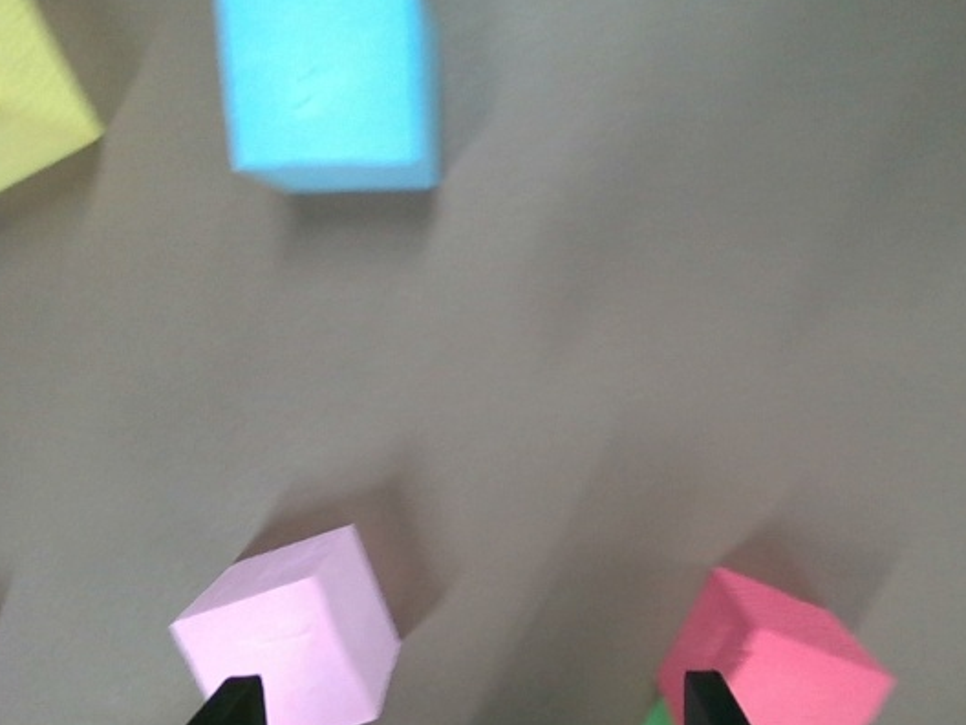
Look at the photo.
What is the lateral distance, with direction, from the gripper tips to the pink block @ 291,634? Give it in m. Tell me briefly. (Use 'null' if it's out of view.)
For the pink block @ 291,634: 0.073 meters to the left.
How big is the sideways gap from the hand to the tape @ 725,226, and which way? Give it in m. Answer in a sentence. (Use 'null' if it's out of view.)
null
